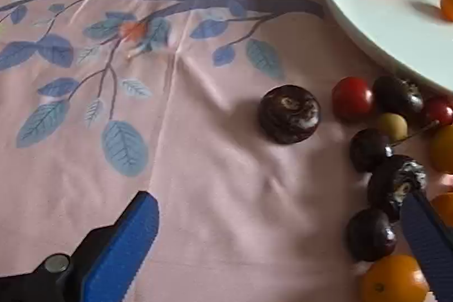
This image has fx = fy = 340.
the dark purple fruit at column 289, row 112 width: 1.6 in
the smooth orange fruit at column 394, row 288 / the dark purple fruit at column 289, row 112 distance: 4.9 in
